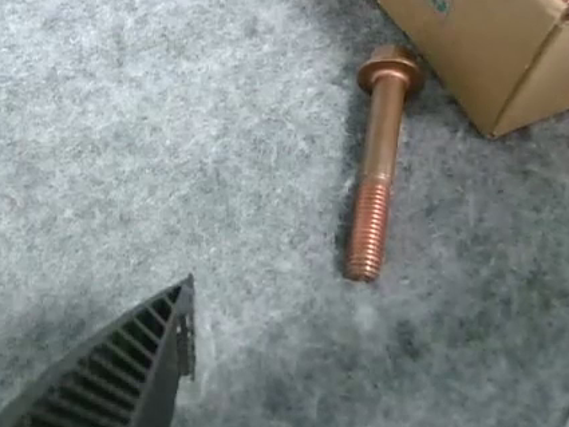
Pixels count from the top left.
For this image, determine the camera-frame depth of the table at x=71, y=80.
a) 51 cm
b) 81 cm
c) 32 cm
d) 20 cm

d

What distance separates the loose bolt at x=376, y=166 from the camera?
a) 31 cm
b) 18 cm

b

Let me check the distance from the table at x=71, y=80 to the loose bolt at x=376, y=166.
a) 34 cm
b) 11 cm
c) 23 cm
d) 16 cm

b

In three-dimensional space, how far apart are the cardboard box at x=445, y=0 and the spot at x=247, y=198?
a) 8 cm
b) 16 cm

a

